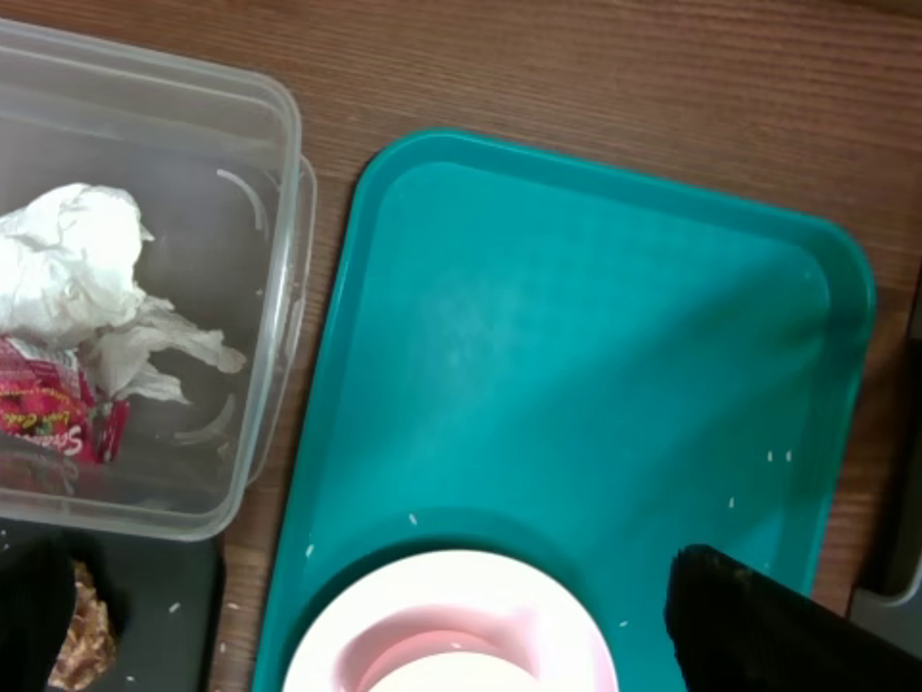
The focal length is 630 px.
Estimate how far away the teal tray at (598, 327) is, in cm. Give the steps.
Real span ≈ 30.6 cm
Opposite edges: (309, 401), (826, 512)
Span in pixels = sqrt((826 - 309)^2 + (512 - 401)^2) = 529 px
Depth = focal length * real span / span in pixels = 630 * 30.6 / 529 = 36.4 cm
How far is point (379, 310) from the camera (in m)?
0.35
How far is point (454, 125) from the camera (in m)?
0.35
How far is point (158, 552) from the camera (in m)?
0.34
